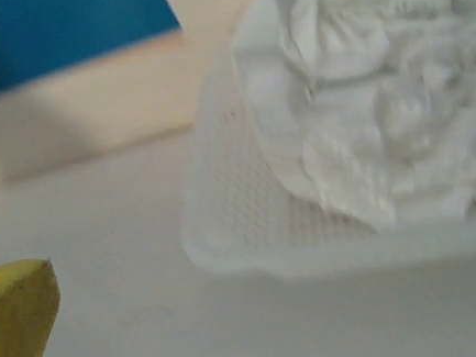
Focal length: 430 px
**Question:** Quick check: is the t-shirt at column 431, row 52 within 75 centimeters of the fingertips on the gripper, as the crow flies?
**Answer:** Yes

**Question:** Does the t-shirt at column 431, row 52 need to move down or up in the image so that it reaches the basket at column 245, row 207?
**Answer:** Down

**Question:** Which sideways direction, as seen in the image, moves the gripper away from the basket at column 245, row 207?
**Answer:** Right

